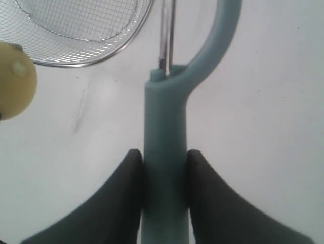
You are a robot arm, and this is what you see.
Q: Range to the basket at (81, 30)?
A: 14 inches
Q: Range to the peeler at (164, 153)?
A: 4 inches
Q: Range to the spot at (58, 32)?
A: 14 inches
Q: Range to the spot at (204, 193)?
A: 3 inches
